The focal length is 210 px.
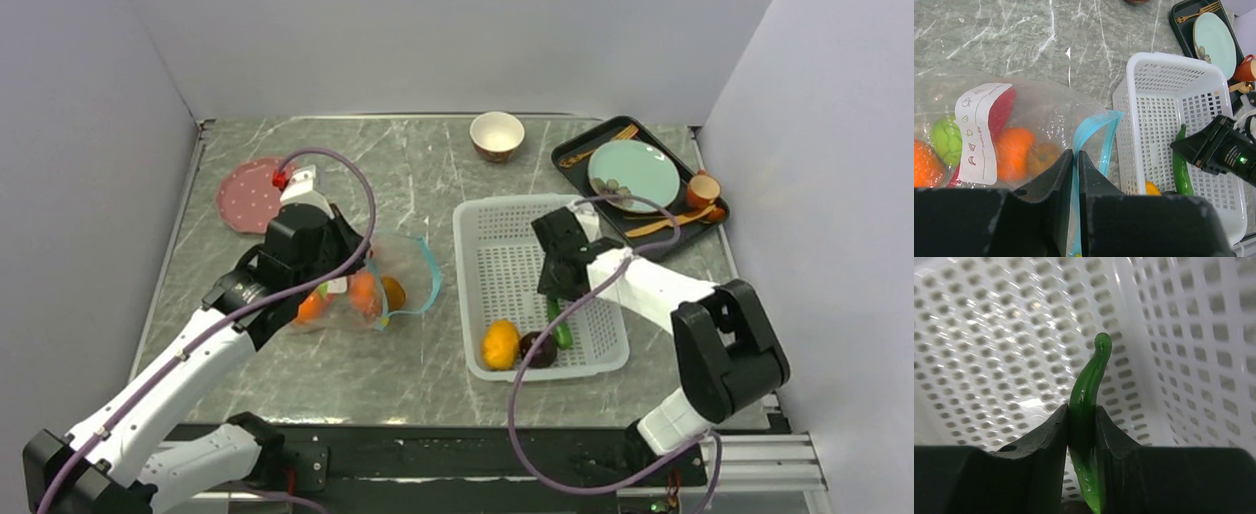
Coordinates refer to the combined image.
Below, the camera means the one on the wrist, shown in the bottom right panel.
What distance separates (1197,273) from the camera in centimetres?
7.6

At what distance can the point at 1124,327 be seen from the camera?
146 mm

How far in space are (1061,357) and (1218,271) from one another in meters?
0.11

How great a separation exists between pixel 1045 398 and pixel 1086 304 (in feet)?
0.26

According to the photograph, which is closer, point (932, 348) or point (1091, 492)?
point (1091, 492)

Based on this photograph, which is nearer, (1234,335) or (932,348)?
(1234,335)

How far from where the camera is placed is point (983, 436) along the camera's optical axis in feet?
0.61

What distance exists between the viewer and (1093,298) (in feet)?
0.46

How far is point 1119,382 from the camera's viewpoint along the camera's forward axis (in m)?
0.16

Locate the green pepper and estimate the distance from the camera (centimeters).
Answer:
(1089,374), 13.0 centimeters

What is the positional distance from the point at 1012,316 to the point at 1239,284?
13.3cm

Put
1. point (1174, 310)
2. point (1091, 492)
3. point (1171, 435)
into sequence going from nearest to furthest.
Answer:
point (1174, 310), point (1091, 492), point (1171, 435)

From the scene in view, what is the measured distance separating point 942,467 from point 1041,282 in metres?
0.14

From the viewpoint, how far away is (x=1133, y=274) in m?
0.12

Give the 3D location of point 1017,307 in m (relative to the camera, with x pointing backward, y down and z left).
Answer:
(-0.147, -0.054, 0.050)

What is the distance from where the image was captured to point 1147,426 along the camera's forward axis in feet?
0.56

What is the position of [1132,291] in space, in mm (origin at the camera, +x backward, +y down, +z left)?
(-131, -58, -27)

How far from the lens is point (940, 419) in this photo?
18.3 centimetres
